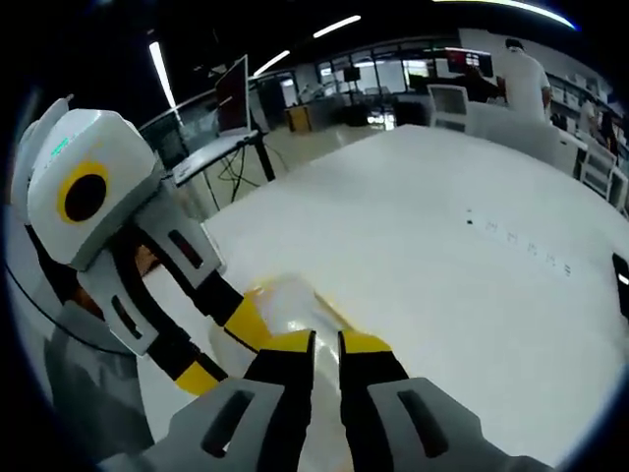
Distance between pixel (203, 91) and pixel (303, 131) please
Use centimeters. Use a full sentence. Between pixel (203, 91) and pixel (303, 131), the distance is 277 centimeters.
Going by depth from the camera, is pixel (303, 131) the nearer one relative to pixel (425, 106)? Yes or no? No.
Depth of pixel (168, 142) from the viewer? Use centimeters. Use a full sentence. Pixel (168, 142) lies at roughly 338 centimeters from the camera.
